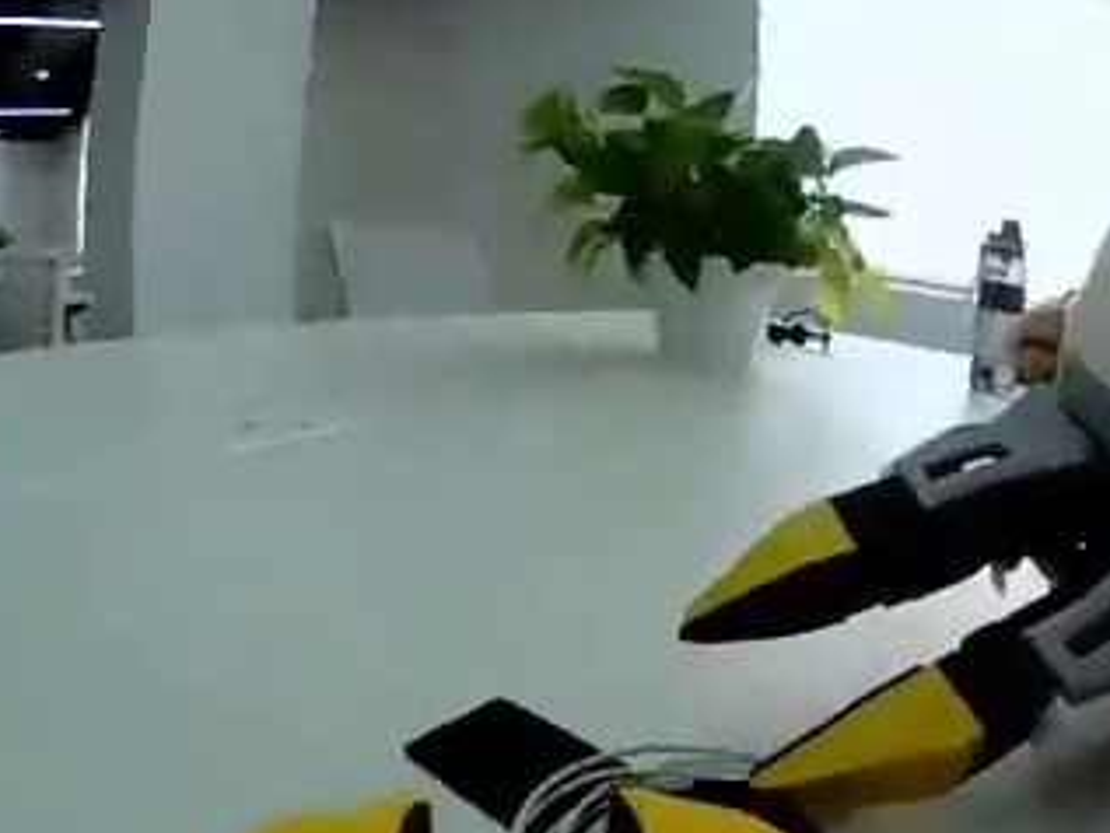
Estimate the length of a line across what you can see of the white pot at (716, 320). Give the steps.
Physical span ≈ 12.4 cm
Opposite edges: (655, 311), (763, 323)
Span in the image = √((763 - 655)² + (323 - 311)²) = 109 px
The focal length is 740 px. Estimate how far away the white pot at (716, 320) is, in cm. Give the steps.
Depth = focal length × physical span / span in the image = 740 × 12.4 / 109 = 84.2 cm
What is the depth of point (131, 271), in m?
2.330
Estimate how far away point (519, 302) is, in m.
2.990
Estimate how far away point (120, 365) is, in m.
0.684
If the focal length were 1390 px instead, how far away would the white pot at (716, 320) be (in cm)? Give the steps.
Depth = focal length × physical span / span in the image = 1390 × 12.4 / 109 = 158.1 cm
